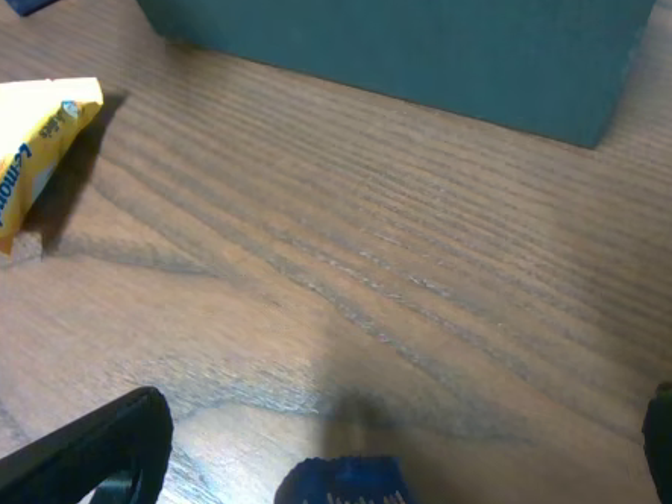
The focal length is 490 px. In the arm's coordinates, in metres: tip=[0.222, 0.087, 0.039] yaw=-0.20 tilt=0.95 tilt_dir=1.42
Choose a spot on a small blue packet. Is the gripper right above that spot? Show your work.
Small blue packet: at (349, 486)
Where the gripper would land: (415, 454)
Error right in the image ≈ -0.015 m
Error up in the image ≈ -0.009 m
Image right, in the arm's axes = (cos(yaw), sin(yaw)) = (cos(-0.20), sin(-0.20)) = (0.980, -0.199)
Image up, in the arm's axes = (-sin(yaw), cos(yaw)) = (0.199, 0.980)
Move = error right · image right + error up · image up = -0.015 · (0.980, -0.199) + (-0.009) · (0.199, 0.980) = (-0.016, -0.006) m
New position = tip + move = (0.222, 0.087) + (-0.016, -0.006) = (0.206, 0.081) m
Distance to move = √((-0.016)² + (-0.006)²) = 0.017 m
Lined up (within 0.02 m)? 0.017 < 0.02, so yes
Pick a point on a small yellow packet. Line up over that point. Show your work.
Small yellow packet: at (2, 129)
Where the gripper would land: (415, 454)
Error right in the image ≈ -0.147 m
Error up in the image ≈ 0.104 m
Image right, in the arm's axes = (cos(yaw), sin(yaw)) = (cos(-0.20), sin(-0.20)) = (0.980, -0.199)
Image up, in the arm's axes = (-sin(yaw), cos(yaw)) = (0.199, 0.980)
Move = error right · image right + error up · image up = -0.147 · (0.980, -0.199) + 0.104 · (0.199, 0.980) = (-0.123, 0.131) m
New position = tip + move = (0.222, 0.087) + (-0.123, 0.131) = (0.099, 0.218) m
Distance to move = √((-0.123)² + 0.131²) = 0.180 m
Lined up before the move (within 0.02 m)? 0.180 ≥ 0.02, so no
